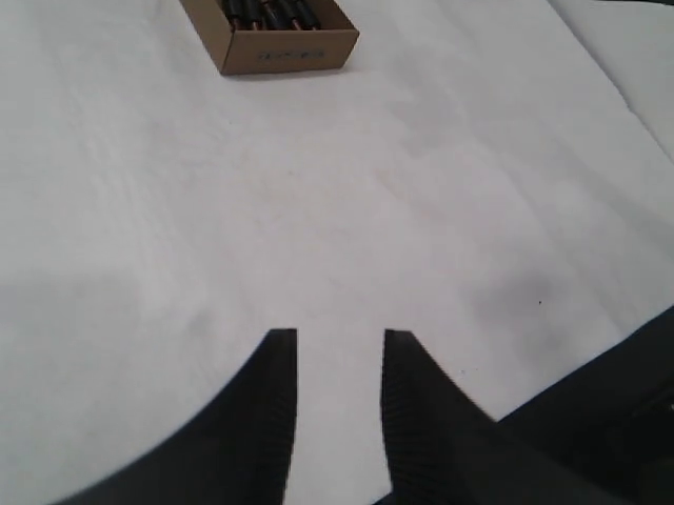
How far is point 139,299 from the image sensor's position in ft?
1.188

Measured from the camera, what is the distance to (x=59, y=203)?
373 millimetres

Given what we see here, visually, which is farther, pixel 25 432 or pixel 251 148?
pixel 251 148

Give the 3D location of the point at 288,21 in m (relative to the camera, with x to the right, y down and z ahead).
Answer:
(-0.052, -0.217, 0.542)

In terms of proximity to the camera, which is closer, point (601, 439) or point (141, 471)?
point (141, 471)

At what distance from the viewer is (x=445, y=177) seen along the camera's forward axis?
22.37 inches

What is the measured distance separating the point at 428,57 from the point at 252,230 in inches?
15.07

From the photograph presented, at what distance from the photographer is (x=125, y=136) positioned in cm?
42.5

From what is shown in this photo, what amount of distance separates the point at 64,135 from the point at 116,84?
72 mm

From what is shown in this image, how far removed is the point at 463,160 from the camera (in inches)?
23.40

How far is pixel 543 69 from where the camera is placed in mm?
784

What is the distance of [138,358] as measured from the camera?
1.135ft

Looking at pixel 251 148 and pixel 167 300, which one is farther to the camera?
pixel 251 148

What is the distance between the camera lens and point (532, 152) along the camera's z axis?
0.655m

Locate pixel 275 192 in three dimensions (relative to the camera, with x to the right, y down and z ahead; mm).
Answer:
(-55, -34, 462)

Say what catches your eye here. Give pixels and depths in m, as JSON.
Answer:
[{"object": "cardboard box", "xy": [279, 54], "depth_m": 0.499}]

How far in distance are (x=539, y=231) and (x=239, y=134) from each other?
34.0 centimetres

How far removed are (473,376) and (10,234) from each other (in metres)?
0.365
